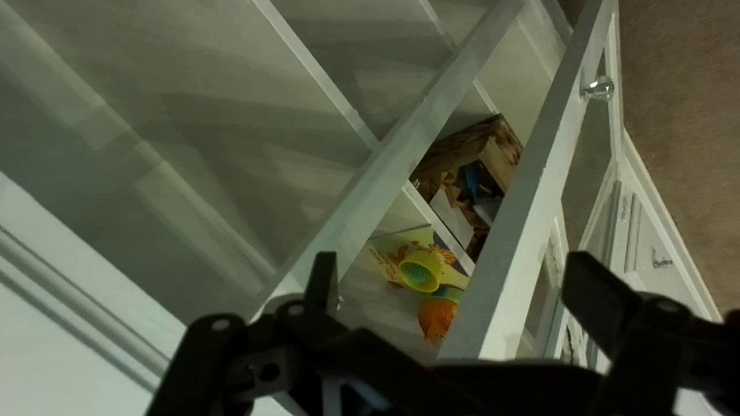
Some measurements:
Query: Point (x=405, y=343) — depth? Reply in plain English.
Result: Point (x=405, y=343) lies at roughly 73.2 centimetres from the camera.
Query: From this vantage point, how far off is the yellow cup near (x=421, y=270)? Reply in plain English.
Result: The camera is separated from the yellow cup near (x=421, y=270) by 53.1 centimetres.
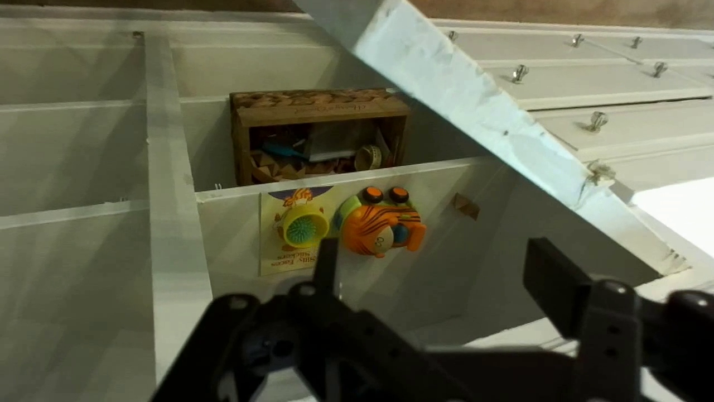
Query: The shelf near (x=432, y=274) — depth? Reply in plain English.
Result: The shelf near (x=432, y=274) lies at roughly 73.1 centimetres from the camera.
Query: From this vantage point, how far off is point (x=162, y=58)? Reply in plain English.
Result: The camera is separated from point (x=162, y=58) by 72.8 centimetres.
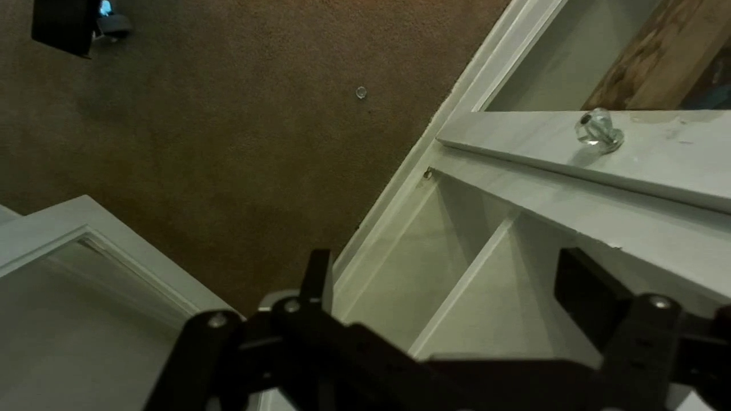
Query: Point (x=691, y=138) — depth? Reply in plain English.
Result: Point (x=691, y=138) lies at roughly 26.6 centimetres from the camera.
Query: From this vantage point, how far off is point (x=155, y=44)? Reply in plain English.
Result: The camera is separated from point (x=155, y=44) by 74.1 centimetres.
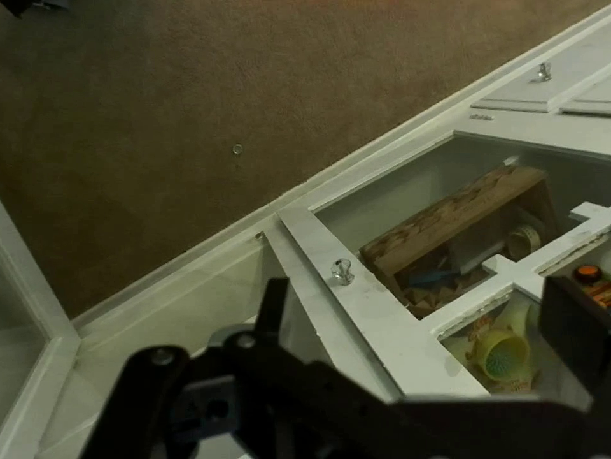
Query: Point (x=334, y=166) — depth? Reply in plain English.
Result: Point (x=334, y=166) lies at roughly 108.3 centimetres from the camera.
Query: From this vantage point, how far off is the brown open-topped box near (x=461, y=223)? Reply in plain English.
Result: The camera is separated from the brown open-topped box near (x=461, y=223) by 66.5 centimetres.
